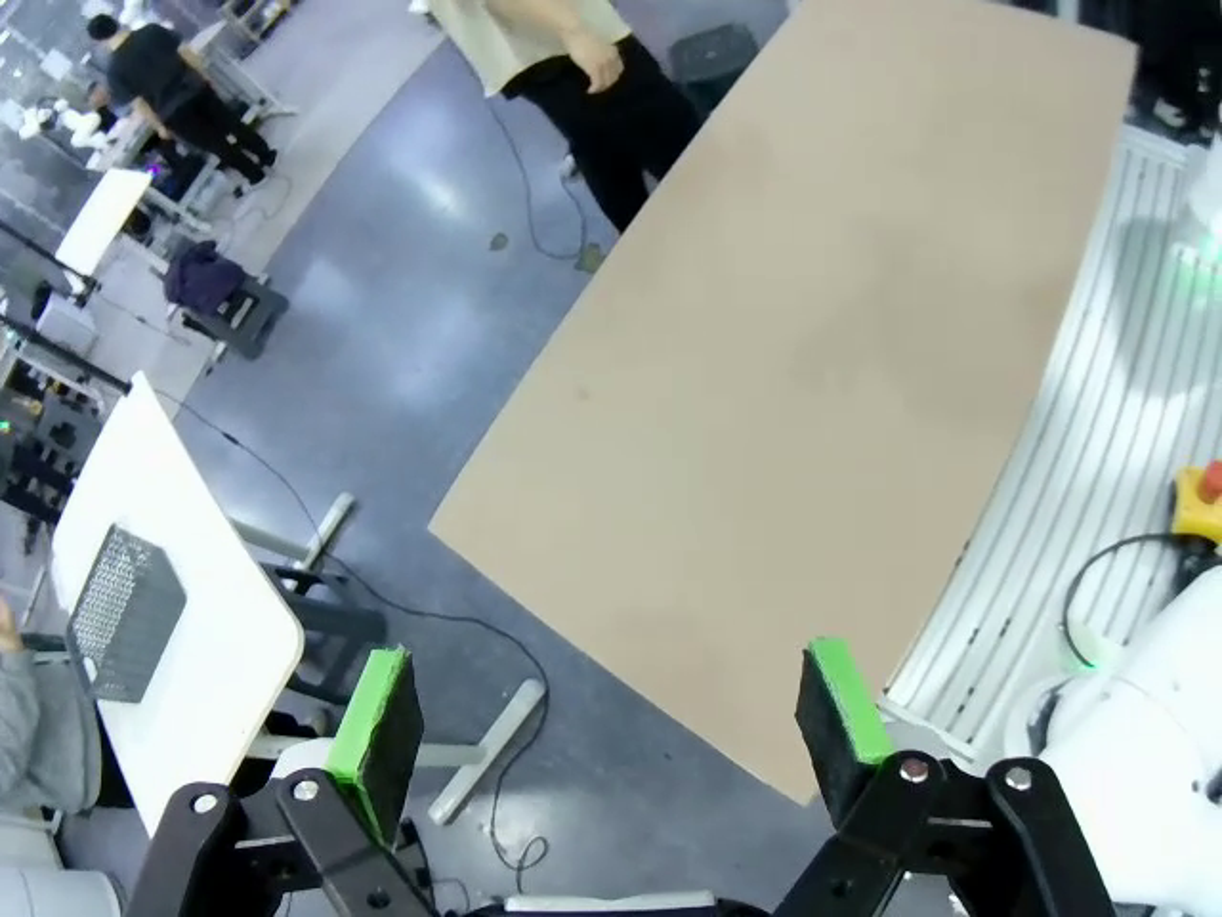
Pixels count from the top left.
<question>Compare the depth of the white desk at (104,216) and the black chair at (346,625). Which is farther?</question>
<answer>the white desk</answer>
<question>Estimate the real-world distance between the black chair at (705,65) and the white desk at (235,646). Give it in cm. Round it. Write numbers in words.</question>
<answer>one hundred eighty-four centimetres</answer>
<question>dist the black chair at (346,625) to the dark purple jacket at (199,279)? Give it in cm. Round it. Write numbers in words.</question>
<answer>one hundred seventy-seven centimetres</answer>
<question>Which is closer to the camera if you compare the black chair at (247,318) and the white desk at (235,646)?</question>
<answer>the white desk</answer>
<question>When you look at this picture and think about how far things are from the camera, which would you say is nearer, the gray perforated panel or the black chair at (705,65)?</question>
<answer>the gray perforated panel</answer>
